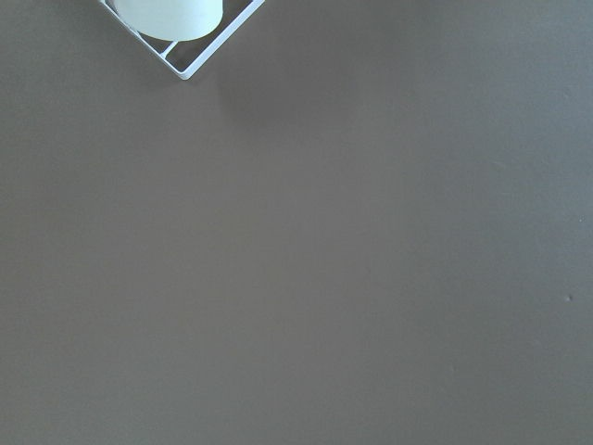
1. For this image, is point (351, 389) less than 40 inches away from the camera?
yes
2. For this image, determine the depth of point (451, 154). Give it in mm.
about 400 millimeters
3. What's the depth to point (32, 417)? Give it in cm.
about 37.5 centimeters
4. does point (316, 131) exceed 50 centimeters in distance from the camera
no
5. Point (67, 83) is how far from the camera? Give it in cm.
about 39.7 centimeters
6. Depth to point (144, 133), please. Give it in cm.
about 39.6 centimeters
